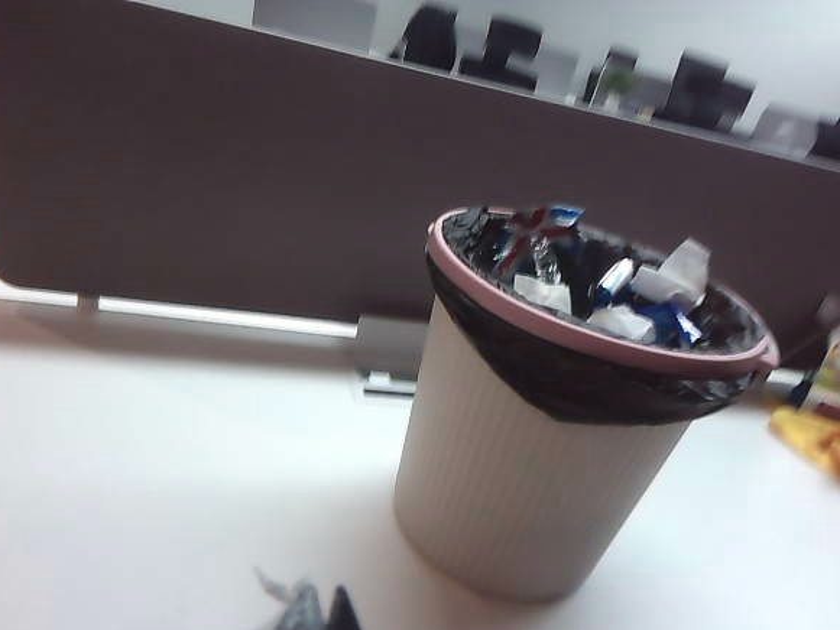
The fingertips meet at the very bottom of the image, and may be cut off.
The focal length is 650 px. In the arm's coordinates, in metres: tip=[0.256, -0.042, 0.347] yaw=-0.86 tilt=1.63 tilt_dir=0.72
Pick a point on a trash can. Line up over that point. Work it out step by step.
Trash can: pixel (537, 447)
Spot straight below the gripper: below the picture
Gap right in the picture ~ 0.146 m
Gap up in the picture ~ 0.308 m
Picture right, in the arm's axes = (cos(yaw), sin(yaw)) = (cos(-0.86), sin(-0.86)) = (0.652, -0.758)
Picture up, in the arm's axes = (-sin(yaw), cos(yaw)) = (0.758, 0.652)
Move = gap right * picture right + gap up * picture up = 0.146 * (0.652, -0.758) + 0.308 * (0.758, 0.652) = (0.329, 0.090) m
New position = tip + move = (0.256, -0.042) + (0.329, 0.090) = (0.585, 0.048) m
Length of the move = sqrt(0.329**2 + 0.090**2) = 0.341 m
Lined up to begin with (within 0.02 m)? 0.341 >= 0.02, so no
